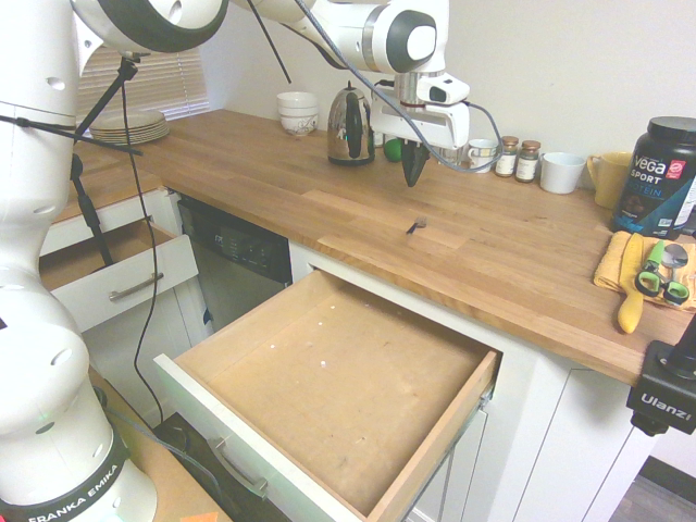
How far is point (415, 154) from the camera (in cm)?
80.4
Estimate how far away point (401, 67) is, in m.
0.631
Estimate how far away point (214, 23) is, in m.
0.342
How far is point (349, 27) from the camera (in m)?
0.634
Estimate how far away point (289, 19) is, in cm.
48.8
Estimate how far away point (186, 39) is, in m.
0.333
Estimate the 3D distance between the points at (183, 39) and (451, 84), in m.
0.487
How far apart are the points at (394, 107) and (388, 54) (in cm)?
17.5
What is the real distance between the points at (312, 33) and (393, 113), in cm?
22.1
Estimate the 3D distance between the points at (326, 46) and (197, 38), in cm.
37.2
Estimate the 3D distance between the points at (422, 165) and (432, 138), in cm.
7.4
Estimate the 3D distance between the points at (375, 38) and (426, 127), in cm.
19.5
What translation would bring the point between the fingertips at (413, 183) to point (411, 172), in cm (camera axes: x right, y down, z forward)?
-0.7, -1.8, -1.9
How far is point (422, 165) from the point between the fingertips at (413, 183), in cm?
4.3
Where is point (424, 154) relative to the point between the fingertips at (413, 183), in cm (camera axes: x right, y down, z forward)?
1.4, -4.5, -4.6
